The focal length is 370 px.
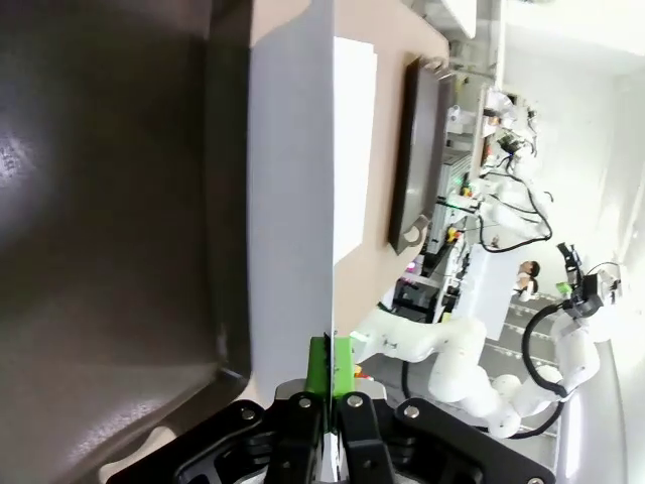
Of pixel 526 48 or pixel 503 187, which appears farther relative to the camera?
pixel 526 48

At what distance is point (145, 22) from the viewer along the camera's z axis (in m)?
0.173

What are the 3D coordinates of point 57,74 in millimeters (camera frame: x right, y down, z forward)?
(-137, -89, 138)

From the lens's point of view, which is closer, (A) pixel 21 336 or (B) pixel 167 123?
(A) pixel 21 336

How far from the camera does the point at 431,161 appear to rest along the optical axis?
853mm

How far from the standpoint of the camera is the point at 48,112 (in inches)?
5.58

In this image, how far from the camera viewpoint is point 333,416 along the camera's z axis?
0.343 feet

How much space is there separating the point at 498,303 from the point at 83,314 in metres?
2.515

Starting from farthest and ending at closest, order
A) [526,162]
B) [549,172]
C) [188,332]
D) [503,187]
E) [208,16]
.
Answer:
[549,172]
[503,187]
[526,162]
[188,332]
[208,16]

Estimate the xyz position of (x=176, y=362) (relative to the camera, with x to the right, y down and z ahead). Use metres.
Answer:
(-0.121, 0.098, 0.279)

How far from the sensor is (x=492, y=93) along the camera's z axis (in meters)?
1.883

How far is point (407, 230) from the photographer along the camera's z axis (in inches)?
31.74

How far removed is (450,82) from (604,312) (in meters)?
0.649

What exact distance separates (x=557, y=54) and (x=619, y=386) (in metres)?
4.073

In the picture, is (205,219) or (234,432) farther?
(205,219)

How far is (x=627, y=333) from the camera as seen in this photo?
108.58 inches

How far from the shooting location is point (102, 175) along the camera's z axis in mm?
185

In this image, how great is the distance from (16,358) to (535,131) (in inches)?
210.80

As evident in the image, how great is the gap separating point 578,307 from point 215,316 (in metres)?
0.727

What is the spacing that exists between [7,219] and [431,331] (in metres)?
0.978

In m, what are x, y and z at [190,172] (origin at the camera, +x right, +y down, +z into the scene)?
(-0.094, -0.052, 0.249)

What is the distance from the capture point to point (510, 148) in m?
2.167

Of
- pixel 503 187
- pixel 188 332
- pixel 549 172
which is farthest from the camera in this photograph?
pixel 549 172
